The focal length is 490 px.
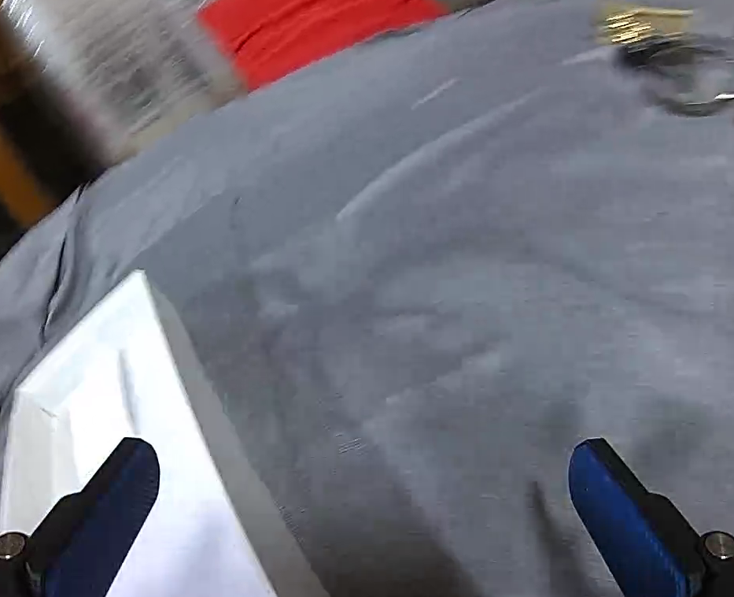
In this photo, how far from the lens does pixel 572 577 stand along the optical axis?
0.335 feet

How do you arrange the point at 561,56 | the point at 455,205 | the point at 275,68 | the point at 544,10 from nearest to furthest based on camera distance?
the point at 455,205, the point at 561,56, the point at 544,10, the point at 275,68

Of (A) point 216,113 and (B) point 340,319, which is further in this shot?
(A) point 216,113

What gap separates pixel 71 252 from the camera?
1.843 feet

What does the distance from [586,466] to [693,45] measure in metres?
0.345

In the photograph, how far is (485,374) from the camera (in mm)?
166

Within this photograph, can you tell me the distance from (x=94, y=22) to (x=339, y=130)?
0.777 metres

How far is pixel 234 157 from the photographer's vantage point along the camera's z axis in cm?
57.4

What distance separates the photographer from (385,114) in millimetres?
439

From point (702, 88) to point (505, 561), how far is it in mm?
280

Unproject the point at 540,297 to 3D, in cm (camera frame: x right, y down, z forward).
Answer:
(6.7, -0.1, 17.8)

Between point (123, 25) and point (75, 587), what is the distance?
111.1cm

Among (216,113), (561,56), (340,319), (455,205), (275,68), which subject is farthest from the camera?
(275,68)

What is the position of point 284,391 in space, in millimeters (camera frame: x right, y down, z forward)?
(-37, 41, 211)

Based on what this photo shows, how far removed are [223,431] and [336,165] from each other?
269mm

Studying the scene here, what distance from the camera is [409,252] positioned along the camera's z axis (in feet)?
0.820

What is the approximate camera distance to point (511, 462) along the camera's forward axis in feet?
0.447

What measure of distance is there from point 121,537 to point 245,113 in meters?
0.644

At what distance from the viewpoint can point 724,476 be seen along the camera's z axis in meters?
0.097

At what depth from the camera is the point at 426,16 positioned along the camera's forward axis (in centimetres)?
78.3

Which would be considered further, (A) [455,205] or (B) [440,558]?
(A) [455,205]

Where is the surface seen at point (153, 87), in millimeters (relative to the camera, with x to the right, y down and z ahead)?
(-477, -473, 933)

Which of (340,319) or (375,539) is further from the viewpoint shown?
(340,319)
